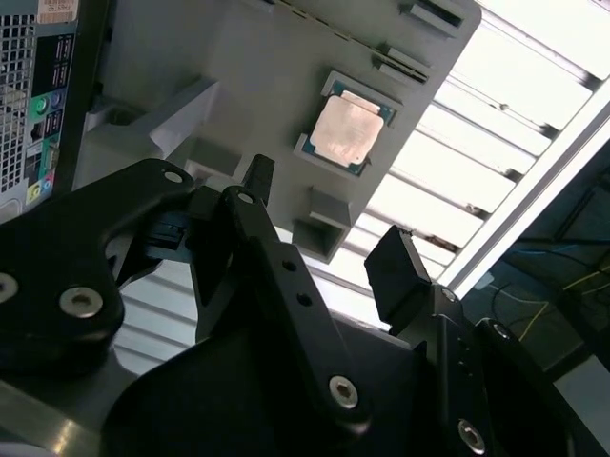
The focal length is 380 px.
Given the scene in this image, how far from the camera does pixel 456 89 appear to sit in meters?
0.268

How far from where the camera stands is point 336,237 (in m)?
0.285

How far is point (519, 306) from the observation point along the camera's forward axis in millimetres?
1406

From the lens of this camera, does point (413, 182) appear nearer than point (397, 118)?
No

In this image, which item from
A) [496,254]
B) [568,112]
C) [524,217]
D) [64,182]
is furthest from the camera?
[496,254]

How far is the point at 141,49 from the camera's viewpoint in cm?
25.5

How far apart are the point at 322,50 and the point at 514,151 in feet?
0.546

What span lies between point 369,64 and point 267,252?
0.691ft

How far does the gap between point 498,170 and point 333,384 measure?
29.0 cm

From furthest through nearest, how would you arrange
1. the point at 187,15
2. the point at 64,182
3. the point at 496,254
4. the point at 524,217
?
1. the point at 496,254
2. the point at 524,217
3. the point at 64,182
4. the point at 187,15

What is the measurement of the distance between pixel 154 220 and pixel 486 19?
0.255 metres

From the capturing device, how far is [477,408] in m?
0.073

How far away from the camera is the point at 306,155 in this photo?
0.277 meters

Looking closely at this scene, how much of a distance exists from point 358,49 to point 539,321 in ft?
5.120

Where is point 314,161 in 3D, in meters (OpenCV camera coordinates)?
(0.008, -0.048, 0.280)

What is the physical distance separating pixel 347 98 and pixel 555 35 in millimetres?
144

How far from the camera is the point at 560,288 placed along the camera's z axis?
1.349 m

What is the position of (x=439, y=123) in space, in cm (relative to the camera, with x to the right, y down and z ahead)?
(10.2, -7.7, 28.0)

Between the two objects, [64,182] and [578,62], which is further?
[64,182]

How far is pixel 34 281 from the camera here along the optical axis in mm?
59

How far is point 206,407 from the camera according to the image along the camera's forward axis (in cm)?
5.9

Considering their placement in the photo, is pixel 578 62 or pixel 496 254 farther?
pixel 496 254

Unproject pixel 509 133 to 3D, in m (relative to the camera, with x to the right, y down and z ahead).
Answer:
(0.156, -0.070, 0.283)
